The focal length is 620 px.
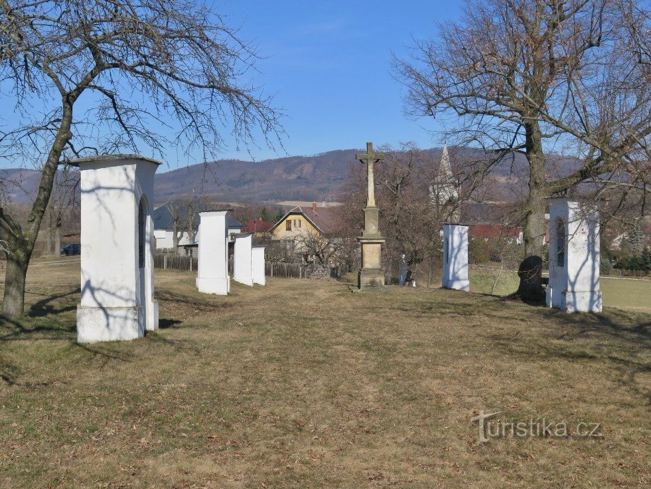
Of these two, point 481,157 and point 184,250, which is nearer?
point 481,157

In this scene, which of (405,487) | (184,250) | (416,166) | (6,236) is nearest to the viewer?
(405,487)

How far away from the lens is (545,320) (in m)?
12.8

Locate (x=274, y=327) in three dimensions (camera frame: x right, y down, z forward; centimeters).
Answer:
(-92, 149, 1109)

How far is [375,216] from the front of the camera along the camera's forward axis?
17.1 meters

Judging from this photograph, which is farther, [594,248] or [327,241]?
[327,241]

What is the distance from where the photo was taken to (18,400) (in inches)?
262

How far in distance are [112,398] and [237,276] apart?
1802cm

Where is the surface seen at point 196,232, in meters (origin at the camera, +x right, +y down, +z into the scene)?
(-13.56, -1.22, 64.54)

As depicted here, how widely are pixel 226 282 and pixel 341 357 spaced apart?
1126 centimetres

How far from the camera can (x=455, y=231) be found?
19988mm

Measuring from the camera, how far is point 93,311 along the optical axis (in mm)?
8979

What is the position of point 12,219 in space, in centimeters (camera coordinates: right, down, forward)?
(-498, -40, 980)

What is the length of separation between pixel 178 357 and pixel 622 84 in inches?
300

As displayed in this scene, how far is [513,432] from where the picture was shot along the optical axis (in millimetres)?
6235

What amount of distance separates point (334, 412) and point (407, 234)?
2838 centimetres

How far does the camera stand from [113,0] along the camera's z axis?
7.44m

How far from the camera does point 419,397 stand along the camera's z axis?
7.39 metres

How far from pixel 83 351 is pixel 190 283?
13087mm

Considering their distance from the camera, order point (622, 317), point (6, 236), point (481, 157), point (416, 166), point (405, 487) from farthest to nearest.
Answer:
1. point (416, 166)
2. point (481, 157)
3. point (622, 317)
4. point (6, 236)
5. point (405, 487)

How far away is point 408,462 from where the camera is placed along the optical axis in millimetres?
5516

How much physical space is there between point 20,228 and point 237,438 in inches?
235
